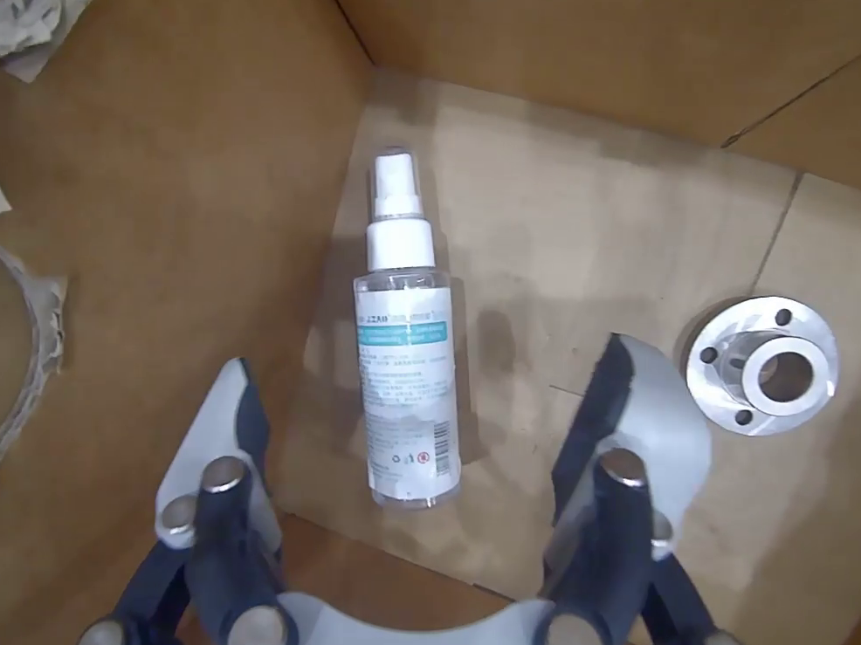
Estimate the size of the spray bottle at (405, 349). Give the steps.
True size ≈ 13.7 cm
Opposite edges: (393, 152), (416, 508)
Size in pixels = √((416 − 393)² + (508 − 152)²) = 357 px
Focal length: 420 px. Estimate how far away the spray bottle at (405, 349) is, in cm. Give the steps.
Distance from the camera = focal length × true size / size in pixels = 420 × 13.7 / 357 = 16.1 cm
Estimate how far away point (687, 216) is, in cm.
15.8
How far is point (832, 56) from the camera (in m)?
0.091
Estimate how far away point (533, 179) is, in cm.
16.7
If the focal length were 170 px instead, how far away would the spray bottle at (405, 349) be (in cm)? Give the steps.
Distance from the camera = focal length × true size / size in pixels = 170 × 13.7 / 357 = 6.5 cm
